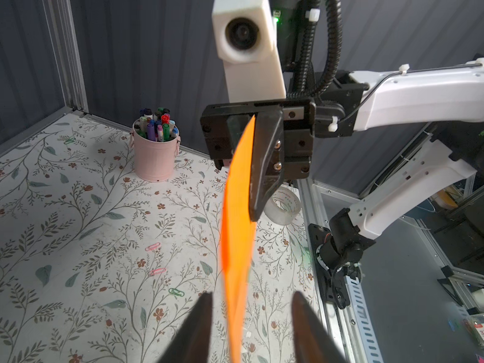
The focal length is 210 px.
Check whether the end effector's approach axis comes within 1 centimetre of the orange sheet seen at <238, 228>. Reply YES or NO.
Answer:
NO
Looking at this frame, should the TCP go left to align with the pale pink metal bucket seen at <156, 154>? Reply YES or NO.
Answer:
YES
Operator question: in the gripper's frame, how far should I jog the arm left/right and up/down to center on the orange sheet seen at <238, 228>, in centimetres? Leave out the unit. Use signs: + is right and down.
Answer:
(-0.5, -2.6)
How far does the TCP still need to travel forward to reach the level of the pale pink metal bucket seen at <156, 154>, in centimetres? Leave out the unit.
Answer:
37.8
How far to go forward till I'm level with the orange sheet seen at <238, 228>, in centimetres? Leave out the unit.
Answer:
1.7
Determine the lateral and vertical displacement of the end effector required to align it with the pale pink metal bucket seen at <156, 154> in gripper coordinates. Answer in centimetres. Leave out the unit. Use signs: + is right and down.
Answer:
(-20.7, 6.6)
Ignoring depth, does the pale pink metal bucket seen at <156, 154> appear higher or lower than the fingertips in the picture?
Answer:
higher
